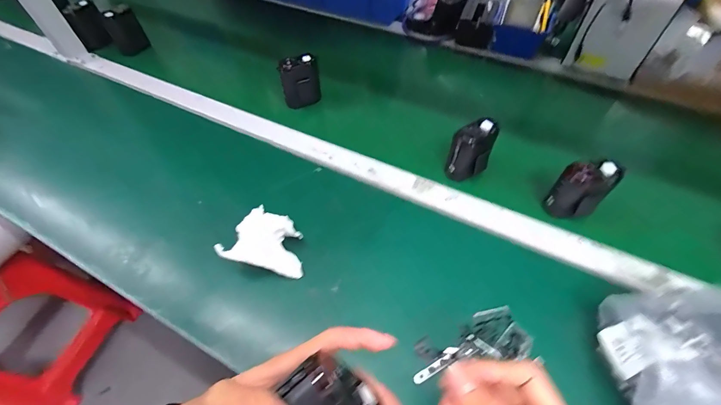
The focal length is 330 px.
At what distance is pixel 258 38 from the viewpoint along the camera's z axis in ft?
2.753

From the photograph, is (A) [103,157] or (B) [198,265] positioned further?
(B) [198,265]

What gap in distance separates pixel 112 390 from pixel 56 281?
1.282 feet

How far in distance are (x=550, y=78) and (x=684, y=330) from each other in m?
0.617

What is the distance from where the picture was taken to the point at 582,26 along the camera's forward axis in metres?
0.599

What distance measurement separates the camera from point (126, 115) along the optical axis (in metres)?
0.678

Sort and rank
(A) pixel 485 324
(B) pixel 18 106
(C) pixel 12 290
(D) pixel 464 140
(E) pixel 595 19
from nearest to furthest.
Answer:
(A) pixel 485 324
(D) pixel 464 140
(E) pixel 595 19
(B) pixel 18 106
(C) pixel 12 290

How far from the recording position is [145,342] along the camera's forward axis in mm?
1037

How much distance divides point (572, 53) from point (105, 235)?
3.674ft

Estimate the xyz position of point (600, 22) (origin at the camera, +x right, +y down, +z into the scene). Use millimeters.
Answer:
(423, -317, 577)

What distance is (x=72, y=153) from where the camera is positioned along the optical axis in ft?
2.411

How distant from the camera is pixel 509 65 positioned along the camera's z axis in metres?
0.785

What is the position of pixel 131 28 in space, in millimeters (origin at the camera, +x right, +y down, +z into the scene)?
(-436, -332, 625)

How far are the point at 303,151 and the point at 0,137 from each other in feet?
2.205

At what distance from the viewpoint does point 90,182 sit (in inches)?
30.37

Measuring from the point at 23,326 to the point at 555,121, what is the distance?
1.569 meters

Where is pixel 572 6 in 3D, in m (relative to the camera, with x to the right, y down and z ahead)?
(0.440, -0.406, 0.678)

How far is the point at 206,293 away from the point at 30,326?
0.572 m

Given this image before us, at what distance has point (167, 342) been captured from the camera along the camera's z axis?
1063mm

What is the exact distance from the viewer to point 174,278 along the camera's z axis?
2.922 feet

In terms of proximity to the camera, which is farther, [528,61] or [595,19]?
[528,61]

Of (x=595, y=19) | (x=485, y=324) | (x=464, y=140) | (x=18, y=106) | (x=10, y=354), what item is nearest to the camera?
(x=485, y=324)

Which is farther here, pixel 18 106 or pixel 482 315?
pixel 18 106
